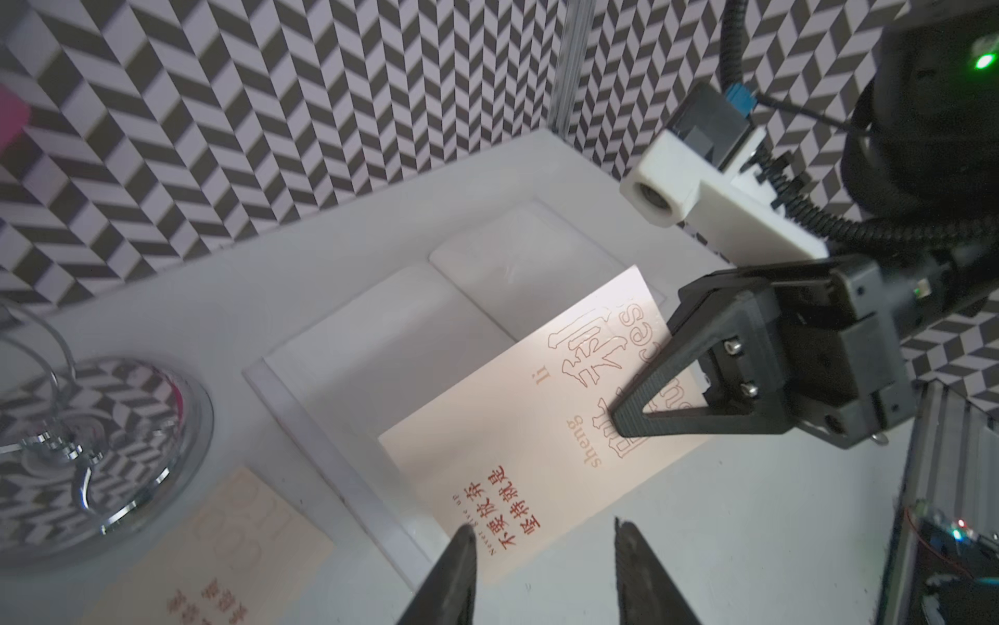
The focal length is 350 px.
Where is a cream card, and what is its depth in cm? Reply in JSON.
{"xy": [511, 454], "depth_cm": 16.7}
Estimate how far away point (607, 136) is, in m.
0.68
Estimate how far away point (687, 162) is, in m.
0.15
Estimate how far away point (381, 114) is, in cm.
48.8
